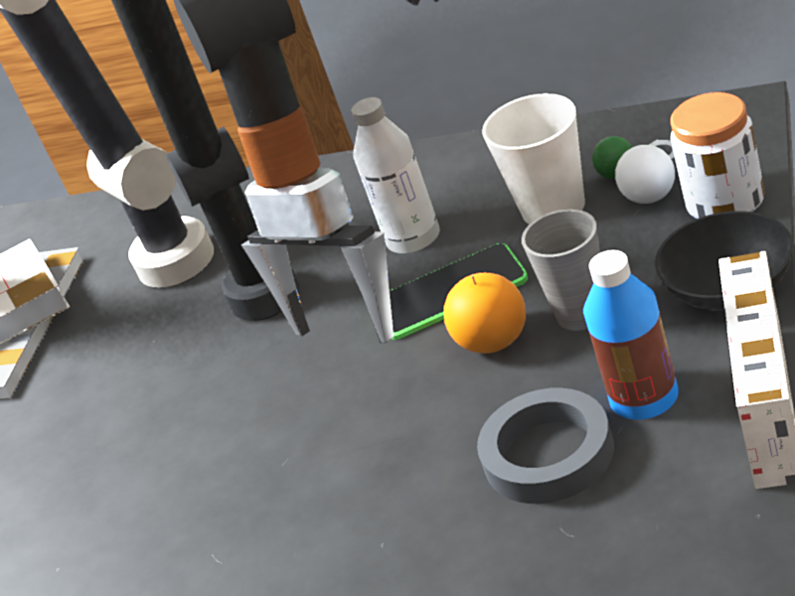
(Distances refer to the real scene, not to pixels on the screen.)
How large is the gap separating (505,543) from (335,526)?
15.3 centimetres

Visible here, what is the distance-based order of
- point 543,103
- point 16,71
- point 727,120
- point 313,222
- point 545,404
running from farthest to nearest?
point 16,71
point 543,103
point 727,120
point 545,404
point 313,222

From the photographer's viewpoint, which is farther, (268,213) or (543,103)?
(543,103)

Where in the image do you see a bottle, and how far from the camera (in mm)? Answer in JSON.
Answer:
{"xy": [393, 180], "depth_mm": 1507}

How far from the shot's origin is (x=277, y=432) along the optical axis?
140.3 cm

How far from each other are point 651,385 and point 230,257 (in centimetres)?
46.4

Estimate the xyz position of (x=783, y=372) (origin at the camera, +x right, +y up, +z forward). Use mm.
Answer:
(285, -55, 1145)

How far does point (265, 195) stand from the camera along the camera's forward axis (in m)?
1.033

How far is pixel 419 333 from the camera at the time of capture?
1.454 metres

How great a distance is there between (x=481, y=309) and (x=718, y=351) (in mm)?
207

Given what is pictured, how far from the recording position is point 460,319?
1.365 metres

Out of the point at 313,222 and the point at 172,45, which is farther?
the point at 172,45

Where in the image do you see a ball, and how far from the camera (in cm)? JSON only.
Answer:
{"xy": [609, 155], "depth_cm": 152.5}

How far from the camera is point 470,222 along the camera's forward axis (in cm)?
157.0

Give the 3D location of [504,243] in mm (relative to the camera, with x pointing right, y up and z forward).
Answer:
(105, 53, 1525)

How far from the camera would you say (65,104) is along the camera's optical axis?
1.516 meters

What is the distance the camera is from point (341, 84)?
3493 mm

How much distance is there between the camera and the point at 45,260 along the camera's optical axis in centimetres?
172.1

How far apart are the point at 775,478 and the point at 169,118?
0.618 metres
